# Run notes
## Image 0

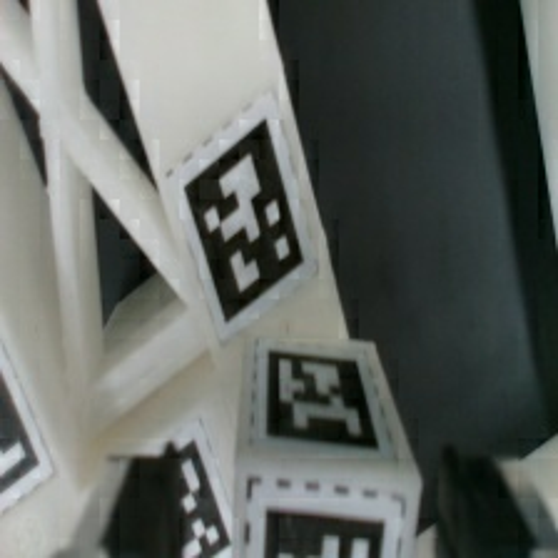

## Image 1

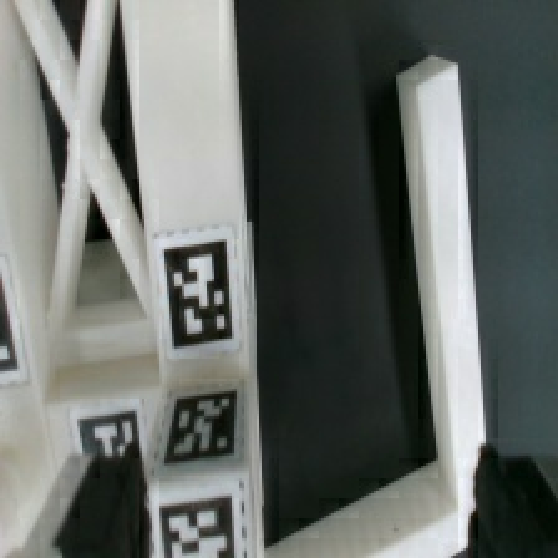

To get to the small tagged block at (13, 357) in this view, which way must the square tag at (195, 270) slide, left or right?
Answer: left
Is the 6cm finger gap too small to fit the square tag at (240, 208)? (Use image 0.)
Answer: no
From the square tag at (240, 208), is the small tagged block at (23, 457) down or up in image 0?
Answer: down
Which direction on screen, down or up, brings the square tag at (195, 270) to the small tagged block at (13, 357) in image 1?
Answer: down
